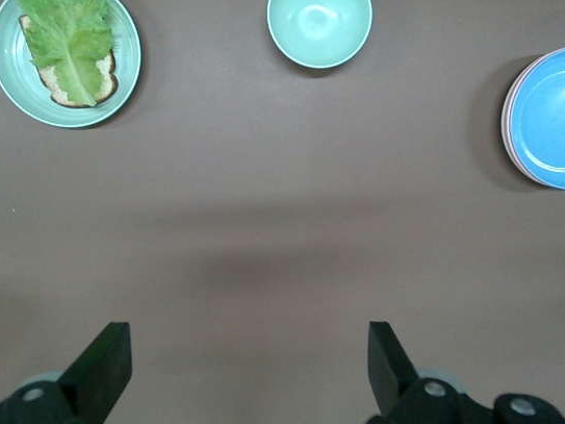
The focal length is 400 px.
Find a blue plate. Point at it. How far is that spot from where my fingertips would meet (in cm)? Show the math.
Where the fingertips would meet: at (250, 331), depth ~ 16.4 cm
Blue plate: at (563, 118), depth ~ 57.9 cm
Forward = object depth - fingertip depth = 57.9 - 16.4 = 41.5 cm
Right of the fingertips ~ 42.7 cm
Down from the fingertips ~ -15.0 cm
Total distance = sqrt(forward**2 + right**2 + down**2) = sqrt(41.5**2 + 42.7**2 + (-15.0)**2) = 61.4 cm
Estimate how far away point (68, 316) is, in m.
0.611
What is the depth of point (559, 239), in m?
0.614
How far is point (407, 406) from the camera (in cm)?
9.7
